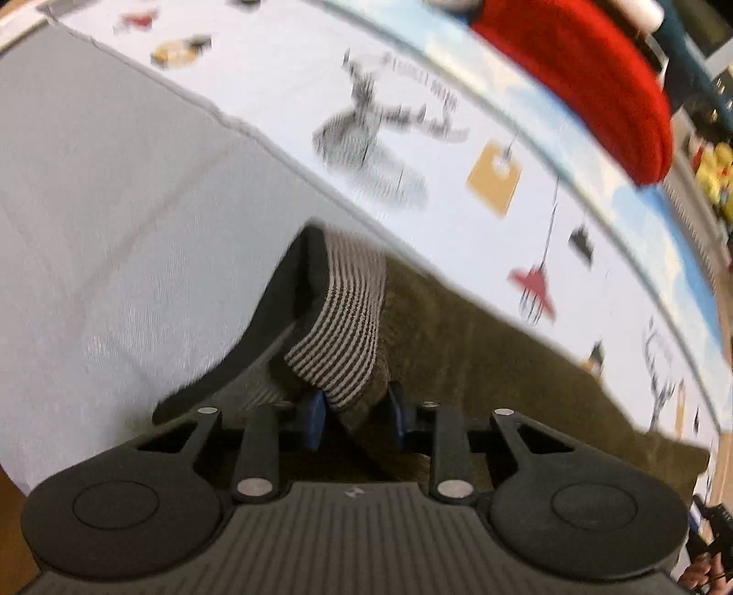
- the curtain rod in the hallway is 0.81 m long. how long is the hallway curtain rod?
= 0.81 m
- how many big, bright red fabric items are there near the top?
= there's just one.
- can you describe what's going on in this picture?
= a black gripper is reaching over a piece of dark olive fabric with a striped, ribbed edge. it's lying across plain grey cloth and white cloth printed with reindeer and other little pictures. there's a soft red item near the top and some yellow things off to the right.
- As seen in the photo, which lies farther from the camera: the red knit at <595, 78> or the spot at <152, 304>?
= red knit at <595, 78>
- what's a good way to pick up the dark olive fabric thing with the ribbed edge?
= pinch a raised fold and lift gently
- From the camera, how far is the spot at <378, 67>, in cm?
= 35.8
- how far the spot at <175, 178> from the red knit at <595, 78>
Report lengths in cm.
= 75.9
